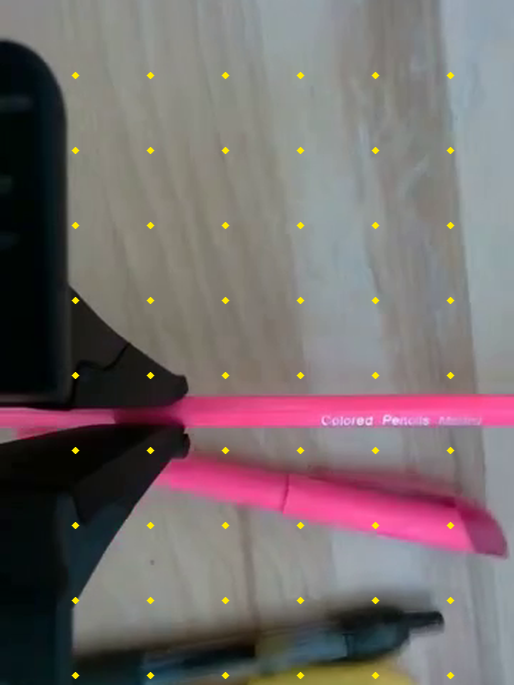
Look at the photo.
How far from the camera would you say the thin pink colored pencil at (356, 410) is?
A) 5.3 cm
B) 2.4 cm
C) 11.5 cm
C)
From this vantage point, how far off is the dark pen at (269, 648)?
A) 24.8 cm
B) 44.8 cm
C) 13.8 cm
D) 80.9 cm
C)
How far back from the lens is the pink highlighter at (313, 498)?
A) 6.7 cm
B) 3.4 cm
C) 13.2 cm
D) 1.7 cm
C)
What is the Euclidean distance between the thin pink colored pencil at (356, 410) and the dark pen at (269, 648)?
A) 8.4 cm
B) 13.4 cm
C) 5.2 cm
A)
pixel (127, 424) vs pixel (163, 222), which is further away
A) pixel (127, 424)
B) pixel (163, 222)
B)
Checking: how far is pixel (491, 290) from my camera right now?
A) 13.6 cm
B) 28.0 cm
A)
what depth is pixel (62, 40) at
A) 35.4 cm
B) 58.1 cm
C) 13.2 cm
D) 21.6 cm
C)
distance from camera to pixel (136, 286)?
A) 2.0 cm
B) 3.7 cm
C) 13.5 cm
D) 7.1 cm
C)
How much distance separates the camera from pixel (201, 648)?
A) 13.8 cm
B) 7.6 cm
A)
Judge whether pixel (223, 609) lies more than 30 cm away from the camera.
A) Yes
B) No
B)
